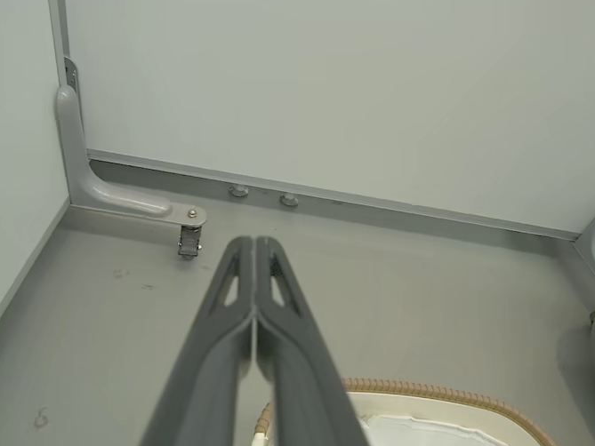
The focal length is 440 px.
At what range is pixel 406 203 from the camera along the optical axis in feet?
2.653

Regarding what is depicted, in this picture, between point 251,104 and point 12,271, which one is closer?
point 12,271

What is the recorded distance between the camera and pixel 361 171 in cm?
75.8

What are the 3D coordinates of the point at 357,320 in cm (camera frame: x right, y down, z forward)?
(9.0, 14.8, 67.6)

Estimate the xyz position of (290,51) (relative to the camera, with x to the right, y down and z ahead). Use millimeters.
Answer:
(-10, -243, 619)

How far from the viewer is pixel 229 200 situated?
2.681ft

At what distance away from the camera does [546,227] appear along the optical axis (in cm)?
85.8

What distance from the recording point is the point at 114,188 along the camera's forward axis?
2.035 feet

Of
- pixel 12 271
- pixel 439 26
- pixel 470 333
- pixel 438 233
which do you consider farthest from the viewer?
pixel 438 233

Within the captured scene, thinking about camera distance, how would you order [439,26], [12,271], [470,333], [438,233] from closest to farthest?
[12,271]
[439,26]
[470,333]
[438,233]

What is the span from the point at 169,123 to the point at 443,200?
1.618ft

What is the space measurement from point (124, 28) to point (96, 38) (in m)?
0.046

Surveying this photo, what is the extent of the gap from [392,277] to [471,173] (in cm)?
21.9

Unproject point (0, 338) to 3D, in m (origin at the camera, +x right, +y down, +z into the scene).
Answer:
(-0.378, 0.148, 0.505)

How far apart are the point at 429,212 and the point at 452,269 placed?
11.1cm

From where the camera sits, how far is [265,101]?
665 mm

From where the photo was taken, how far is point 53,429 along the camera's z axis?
0.447 m

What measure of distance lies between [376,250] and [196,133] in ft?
1.252

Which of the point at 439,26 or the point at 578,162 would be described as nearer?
the point at 439,26

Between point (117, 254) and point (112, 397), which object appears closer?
point (112, 397)

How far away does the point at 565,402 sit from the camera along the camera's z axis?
65.8 cm

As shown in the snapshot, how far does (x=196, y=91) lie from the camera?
25.52 inches

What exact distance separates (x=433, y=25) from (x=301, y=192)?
32.4 cm
